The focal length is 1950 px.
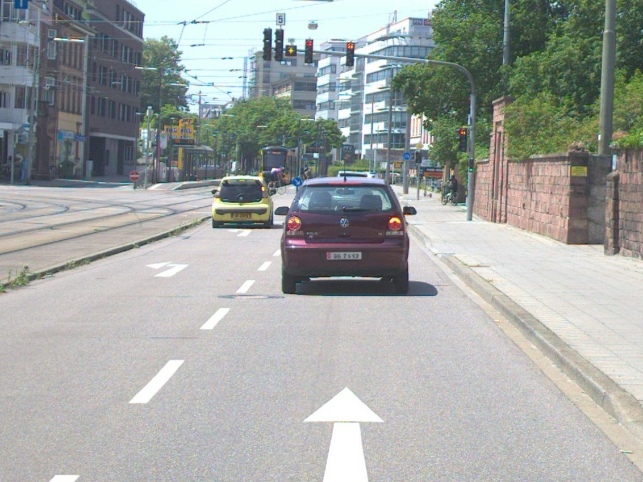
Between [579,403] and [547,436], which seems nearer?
[547,436]

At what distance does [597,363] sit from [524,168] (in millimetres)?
43466

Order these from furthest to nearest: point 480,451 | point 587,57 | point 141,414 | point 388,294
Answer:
point 587,57
point 388,294
point 141,414
point 480,451

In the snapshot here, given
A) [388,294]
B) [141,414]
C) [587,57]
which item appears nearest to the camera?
[141,414]

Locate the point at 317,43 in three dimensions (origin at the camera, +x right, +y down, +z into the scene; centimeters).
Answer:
(-13, -658, 6539)

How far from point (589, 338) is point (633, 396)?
436 cm

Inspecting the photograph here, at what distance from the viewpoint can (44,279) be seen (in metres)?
26.0

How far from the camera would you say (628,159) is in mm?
41370

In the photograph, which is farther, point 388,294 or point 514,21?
point 514,21

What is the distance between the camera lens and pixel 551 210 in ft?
161

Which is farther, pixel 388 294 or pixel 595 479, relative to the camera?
pixel 388 294

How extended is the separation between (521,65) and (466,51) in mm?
2439

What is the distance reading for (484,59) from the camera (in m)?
75.4

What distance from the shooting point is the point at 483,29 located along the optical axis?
74.9 meters

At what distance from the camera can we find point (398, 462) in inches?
406

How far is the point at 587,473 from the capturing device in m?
9.83

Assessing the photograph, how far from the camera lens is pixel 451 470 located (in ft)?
32.8

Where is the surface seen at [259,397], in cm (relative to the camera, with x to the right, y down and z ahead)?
(-41, 104, 1299)

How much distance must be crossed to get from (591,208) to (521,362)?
86.4 ft

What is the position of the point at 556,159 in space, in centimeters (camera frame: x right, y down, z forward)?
(583, -200, 4808)

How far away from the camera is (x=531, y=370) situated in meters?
14.8

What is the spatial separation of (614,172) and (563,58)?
84.5 ft

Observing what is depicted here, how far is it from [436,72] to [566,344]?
202 feet
